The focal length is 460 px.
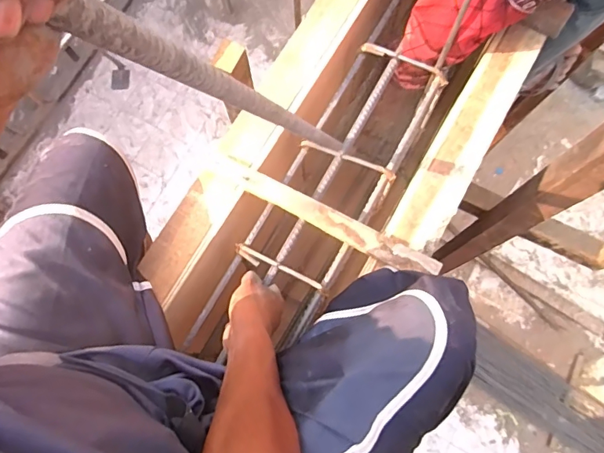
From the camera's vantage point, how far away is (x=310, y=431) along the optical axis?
0.412 metres

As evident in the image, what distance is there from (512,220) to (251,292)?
0.542 m

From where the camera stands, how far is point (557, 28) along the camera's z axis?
656 mm

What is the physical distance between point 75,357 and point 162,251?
8.22 inches

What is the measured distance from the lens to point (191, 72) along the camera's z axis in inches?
11.35

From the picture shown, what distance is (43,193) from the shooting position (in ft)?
1.716

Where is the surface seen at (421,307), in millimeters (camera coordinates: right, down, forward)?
(122, 82, 467)

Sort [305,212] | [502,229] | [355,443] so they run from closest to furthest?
[355,443]
[305,212]
[502,229]

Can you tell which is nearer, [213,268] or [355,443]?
[355,443]

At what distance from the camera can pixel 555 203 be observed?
72.8 centimetres

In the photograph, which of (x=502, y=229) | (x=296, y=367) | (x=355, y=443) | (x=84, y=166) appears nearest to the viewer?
(x=355, y=443)

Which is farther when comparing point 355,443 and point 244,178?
point 244,178

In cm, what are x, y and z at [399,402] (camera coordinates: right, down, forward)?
(8.9, 16.2, 41.9)

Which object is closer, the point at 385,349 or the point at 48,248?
the point at 385,349

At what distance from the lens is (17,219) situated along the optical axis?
0.505 meters

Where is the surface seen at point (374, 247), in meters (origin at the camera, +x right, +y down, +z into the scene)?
(0.093, 0.027, 0.591)

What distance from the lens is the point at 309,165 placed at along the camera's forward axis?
2.720 ft

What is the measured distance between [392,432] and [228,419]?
14.8 centimetres

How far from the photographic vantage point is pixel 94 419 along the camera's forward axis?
1.045 feet

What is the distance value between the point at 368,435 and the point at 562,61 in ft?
3.162

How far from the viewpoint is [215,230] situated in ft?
2.082

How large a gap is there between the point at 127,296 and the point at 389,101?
65.3 centimetres

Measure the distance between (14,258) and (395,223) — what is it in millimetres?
452
